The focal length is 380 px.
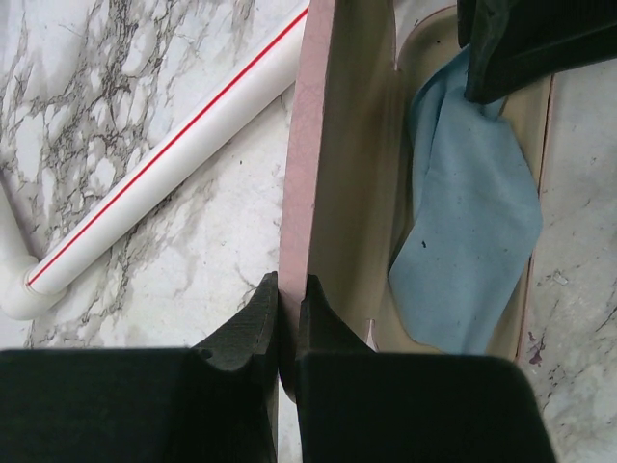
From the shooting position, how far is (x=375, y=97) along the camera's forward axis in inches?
5.87

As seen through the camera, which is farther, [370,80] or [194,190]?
[194,190]

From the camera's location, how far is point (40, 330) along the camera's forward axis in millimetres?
330

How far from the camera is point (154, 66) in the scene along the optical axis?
0.247 meters

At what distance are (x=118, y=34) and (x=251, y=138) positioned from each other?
0.449ft

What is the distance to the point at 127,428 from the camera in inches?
1.15

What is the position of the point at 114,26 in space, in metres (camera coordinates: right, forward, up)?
(-0.138, 0.261, 0.147)

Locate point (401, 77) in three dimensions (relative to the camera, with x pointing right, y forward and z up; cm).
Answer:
(4.0, 16.6, 7.0)

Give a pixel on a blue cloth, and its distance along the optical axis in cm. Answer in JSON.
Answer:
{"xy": [472, 241], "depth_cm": 15.5}

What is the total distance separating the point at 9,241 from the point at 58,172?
0.230 feet

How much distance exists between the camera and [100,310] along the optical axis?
0.291 meters

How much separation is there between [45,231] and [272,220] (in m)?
0.223

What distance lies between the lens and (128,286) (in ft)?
0.901

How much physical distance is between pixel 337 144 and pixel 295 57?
7.7cm

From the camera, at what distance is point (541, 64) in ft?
0.403

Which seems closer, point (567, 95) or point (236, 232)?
point (567, 95)

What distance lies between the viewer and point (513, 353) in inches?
6.49

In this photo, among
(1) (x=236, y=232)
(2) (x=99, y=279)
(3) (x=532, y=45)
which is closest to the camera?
(3) (x=532, y=45)
